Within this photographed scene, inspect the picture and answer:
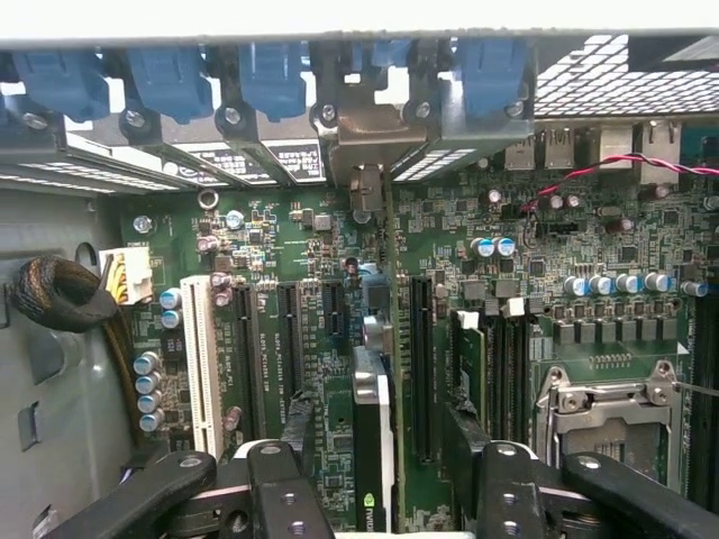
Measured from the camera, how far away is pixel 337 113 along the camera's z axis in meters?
0.095

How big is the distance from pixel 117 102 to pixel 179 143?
0.046 ft

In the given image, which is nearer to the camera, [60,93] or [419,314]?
[60,93]

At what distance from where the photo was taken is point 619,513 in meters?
0.084

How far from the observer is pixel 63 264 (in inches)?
6.19

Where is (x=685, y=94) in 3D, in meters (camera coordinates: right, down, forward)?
(0.110, -0.061, 0.147)

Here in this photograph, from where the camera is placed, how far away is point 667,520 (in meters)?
0.076

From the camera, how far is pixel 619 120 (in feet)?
0.569

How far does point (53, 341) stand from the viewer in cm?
16.0

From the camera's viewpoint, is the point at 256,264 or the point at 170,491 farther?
the point at 256,264

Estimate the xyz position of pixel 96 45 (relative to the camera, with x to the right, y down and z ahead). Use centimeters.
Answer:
(-3.3, -2.9, 5.4)

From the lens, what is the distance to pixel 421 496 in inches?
8.73

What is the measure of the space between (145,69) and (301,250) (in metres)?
0.132

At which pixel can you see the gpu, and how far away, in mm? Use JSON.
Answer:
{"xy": [373, 450], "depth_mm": 144}

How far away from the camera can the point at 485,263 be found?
0.211 meters

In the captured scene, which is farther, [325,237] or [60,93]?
[325,237]

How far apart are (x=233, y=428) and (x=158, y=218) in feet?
0.335

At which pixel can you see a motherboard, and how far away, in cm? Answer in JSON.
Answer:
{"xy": [528, 258], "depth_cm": 21.2}

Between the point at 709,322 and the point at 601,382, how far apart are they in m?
0.060
